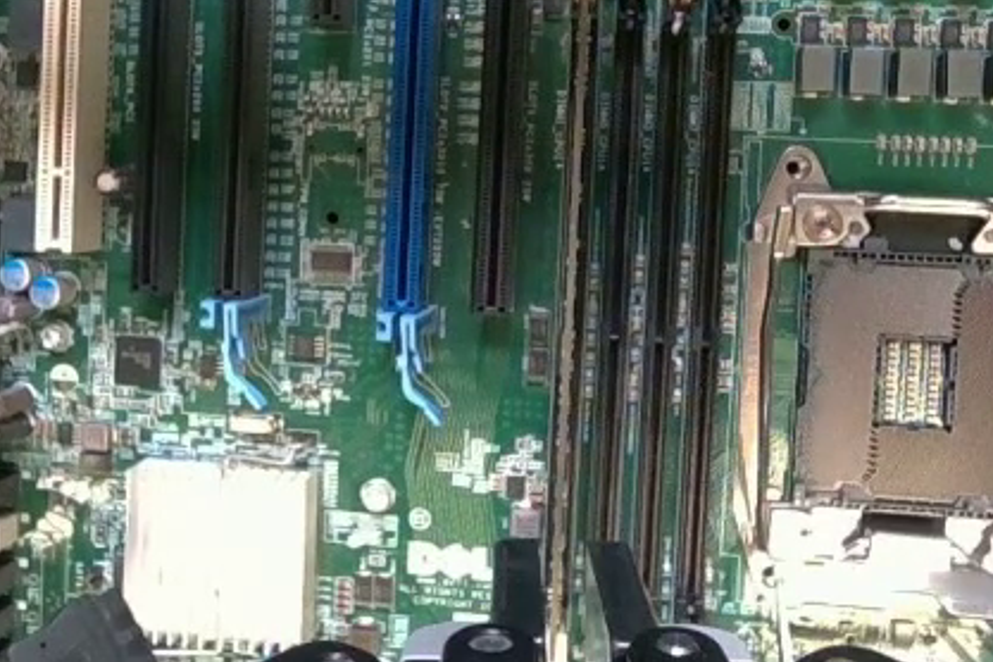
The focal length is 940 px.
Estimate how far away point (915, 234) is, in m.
0.211
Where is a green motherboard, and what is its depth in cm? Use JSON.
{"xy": [572, 401], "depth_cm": 21.8}
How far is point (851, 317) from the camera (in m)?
0.211
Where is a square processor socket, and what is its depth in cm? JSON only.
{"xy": [915, 377], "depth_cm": 21.1}
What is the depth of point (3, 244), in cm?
22.8
